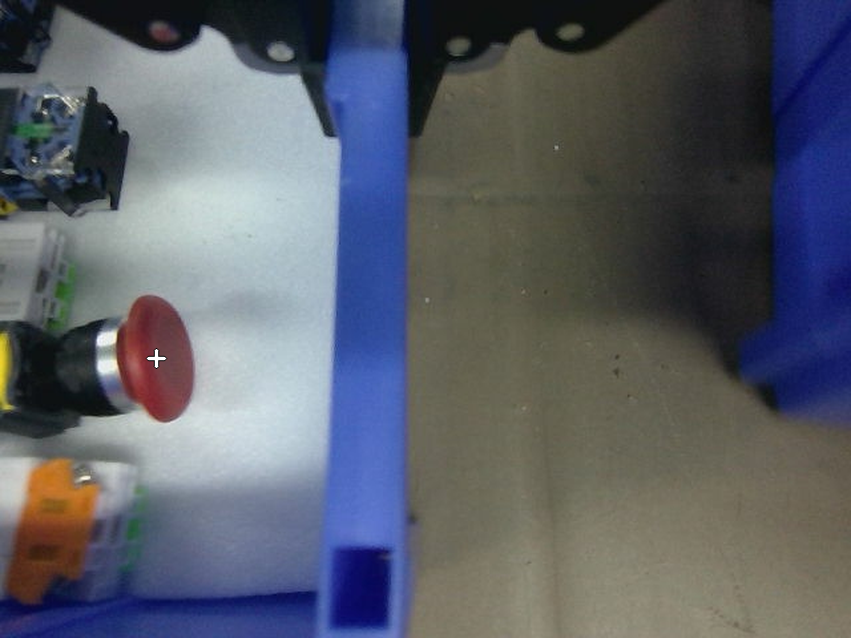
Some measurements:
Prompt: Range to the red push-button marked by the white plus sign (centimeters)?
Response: about 20.6 centimetres

